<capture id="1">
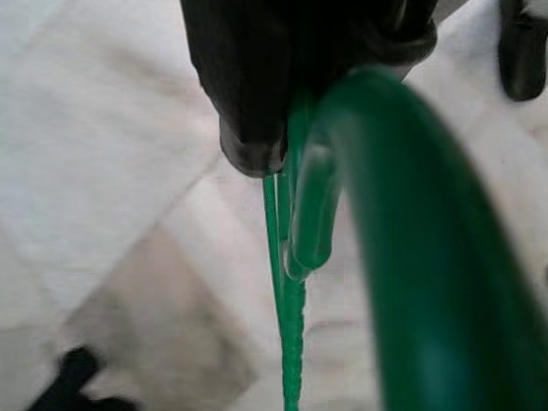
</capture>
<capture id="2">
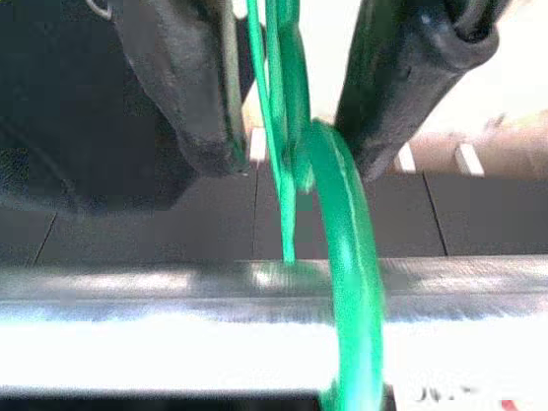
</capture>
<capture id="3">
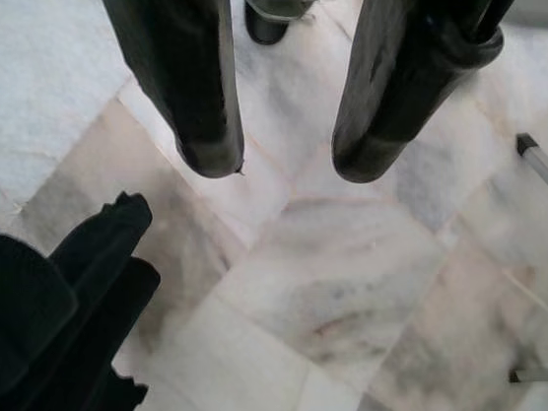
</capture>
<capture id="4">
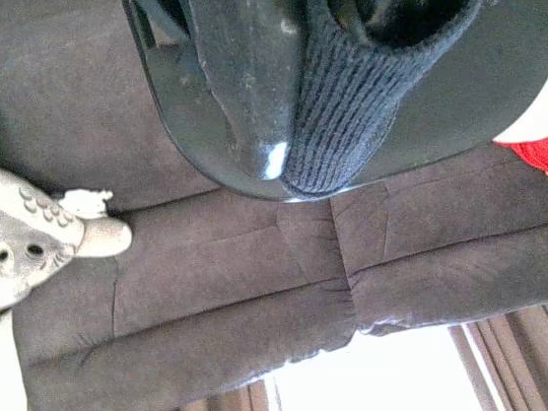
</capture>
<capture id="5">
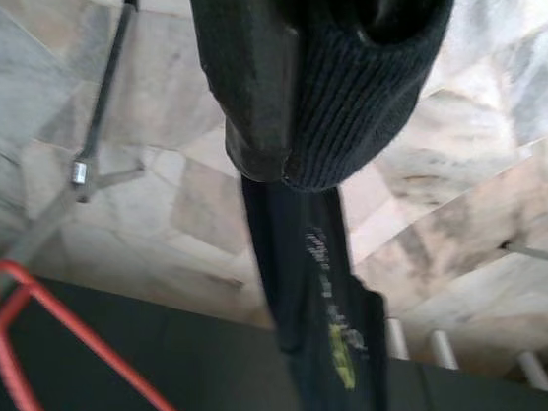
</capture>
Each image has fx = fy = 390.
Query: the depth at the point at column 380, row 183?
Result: Roughly 1019 millimetres.
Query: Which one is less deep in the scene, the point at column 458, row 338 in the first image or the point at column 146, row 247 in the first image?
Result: The point at column 458, row 338 in the first image.
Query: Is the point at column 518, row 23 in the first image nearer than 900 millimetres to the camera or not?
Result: Yes.
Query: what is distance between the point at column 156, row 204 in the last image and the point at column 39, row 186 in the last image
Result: Roughly 310 millimetres.
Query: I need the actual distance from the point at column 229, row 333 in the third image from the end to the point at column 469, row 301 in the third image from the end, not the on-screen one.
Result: Roughly 441 millimetres.
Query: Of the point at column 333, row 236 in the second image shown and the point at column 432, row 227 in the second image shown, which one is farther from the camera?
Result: The point at column 432, row 227 in the second image shown.
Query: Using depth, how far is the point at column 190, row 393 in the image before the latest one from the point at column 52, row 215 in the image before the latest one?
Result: Roughly 562 millimetres.
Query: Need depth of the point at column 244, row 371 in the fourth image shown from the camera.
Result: Roughly 1026 millimetres.
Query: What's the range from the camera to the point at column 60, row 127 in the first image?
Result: Roughly 629 millimetres.
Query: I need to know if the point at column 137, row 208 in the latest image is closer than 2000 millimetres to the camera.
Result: Yes.
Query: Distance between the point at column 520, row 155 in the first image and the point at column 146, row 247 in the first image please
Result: Roughly 622 millimetres.
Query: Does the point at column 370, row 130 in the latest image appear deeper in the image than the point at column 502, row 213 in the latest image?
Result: No.
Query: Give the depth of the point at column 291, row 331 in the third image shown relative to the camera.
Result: Roughly 687 millimetres.
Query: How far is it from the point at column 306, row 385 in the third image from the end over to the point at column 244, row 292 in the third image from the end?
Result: Roughly 215 millimetres.
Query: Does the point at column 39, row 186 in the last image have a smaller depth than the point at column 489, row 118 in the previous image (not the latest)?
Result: No.
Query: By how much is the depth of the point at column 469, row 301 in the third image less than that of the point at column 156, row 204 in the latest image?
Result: 373 millimetres.
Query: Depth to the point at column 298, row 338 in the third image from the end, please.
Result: Roughly 691 millimetres.
